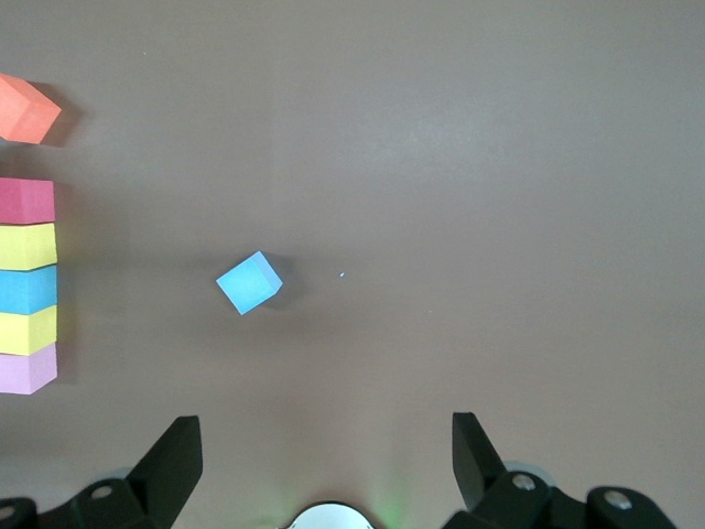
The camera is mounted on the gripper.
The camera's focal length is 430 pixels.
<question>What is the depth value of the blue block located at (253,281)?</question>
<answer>58.1 centimetres.</answer>
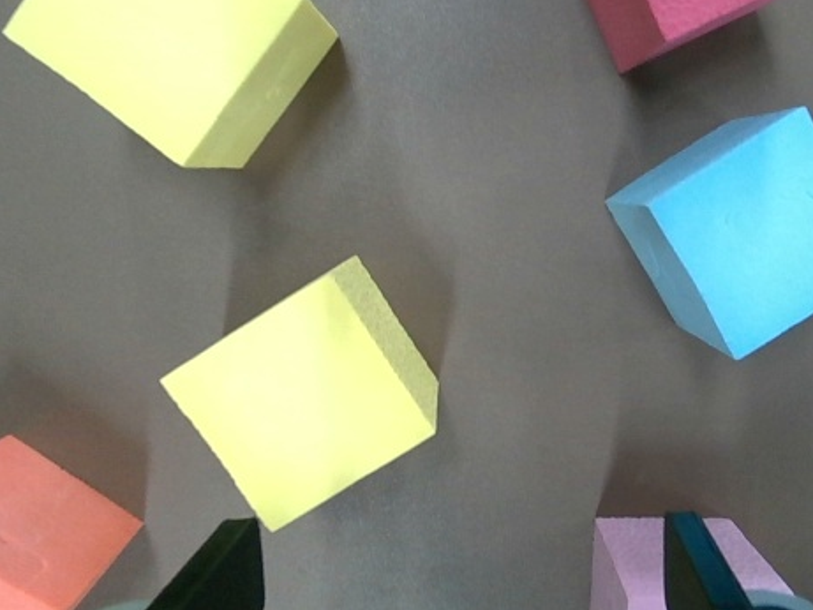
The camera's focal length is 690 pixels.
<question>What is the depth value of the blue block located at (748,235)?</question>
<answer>21.7 centimetres.</answer>
